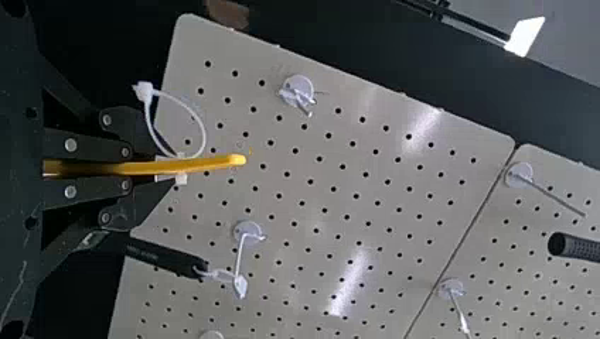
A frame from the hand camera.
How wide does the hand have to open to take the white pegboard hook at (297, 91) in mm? roughly 40 millimeters
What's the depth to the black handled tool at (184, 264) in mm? roughly 286 millimeters
